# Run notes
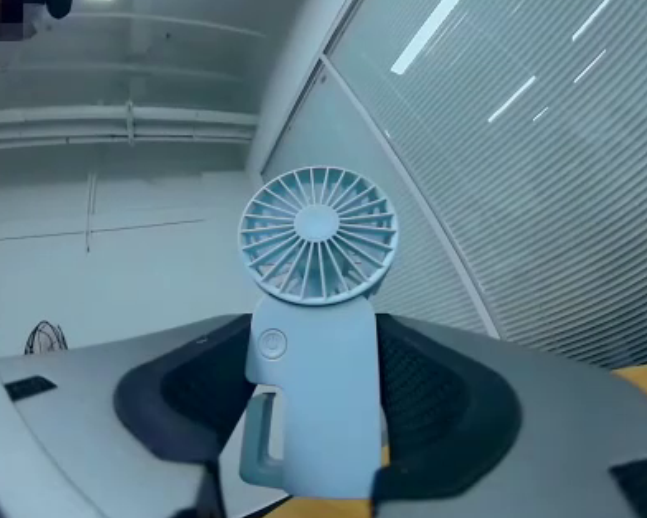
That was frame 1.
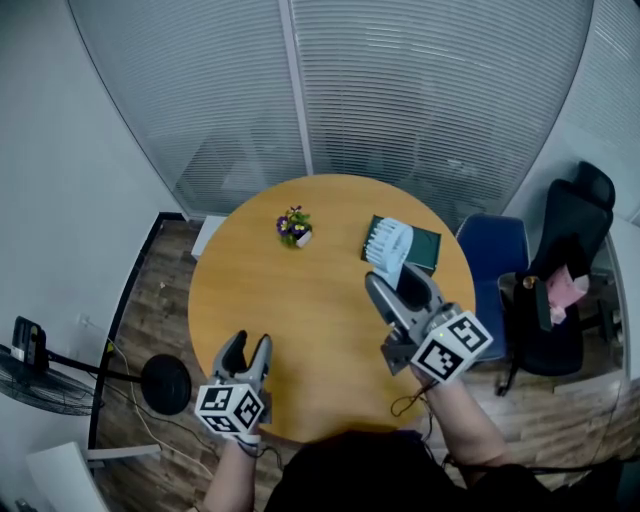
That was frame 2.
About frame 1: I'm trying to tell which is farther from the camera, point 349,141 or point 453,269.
Point 349,141

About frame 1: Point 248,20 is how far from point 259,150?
123.7 centimetres

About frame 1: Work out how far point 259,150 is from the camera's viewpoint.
190.0 centimetres

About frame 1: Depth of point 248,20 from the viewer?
148.5 centimetres

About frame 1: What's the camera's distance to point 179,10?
119.1 centimetres

